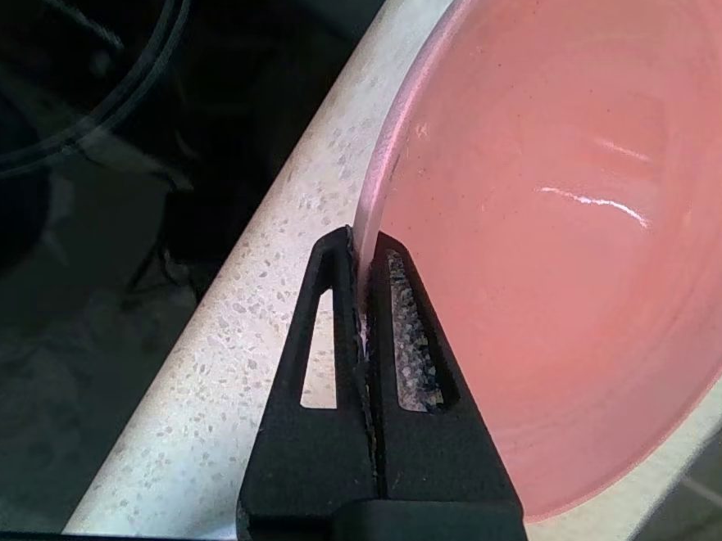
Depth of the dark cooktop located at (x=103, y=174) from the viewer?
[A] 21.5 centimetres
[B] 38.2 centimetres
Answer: A
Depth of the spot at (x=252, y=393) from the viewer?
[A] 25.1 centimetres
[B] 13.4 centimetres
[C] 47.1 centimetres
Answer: A
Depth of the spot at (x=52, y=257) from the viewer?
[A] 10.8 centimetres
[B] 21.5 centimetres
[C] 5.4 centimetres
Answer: B
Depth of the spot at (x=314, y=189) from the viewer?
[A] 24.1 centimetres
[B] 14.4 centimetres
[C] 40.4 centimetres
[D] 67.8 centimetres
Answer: A
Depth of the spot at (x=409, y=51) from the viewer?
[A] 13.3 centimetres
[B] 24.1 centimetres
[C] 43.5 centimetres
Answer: B
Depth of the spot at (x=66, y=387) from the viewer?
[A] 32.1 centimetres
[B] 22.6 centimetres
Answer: B
